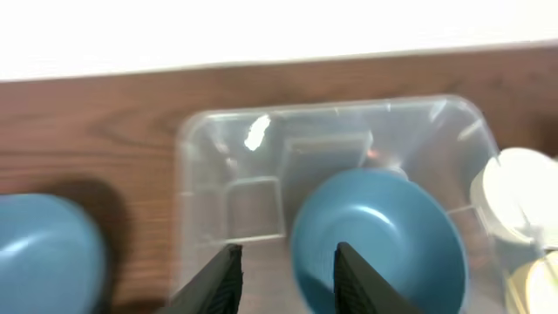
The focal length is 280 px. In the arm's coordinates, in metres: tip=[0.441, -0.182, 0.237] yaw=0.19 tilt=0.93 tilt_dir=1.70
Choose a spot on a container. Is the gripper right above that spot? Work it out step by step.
Container: pixel (222, 161)
Where the gripper would land: (260, 287)
Offset right in the image ~ -0.047 m
Offset up in the image ~ 0.120 m
Image right, in the arm's axes = (cos(yaw), sin(yaw)) = (cos(0.19), sin(0.19)) = (0.982, 0.189)
Image up, in the arm's axes = (-sin(yaw), cos(yaw)) = (-0.189, 0.982)
Move = offset right * image right + offset up * image up = -0.047 * (0.982, 0.189) + 0.120 * (-0.189, 0.982) = (-0.069, 0.109) m
Target = tip + move = (0.441, -0.182) + (-0.069, 0.109) = (0.372, -0.073) m
Length of the move = sqrt((-0.069)**2 + 0.109**2) = 0.129 m
Lined up (within 0.02 m)? 0.129 >= 0.02, so no
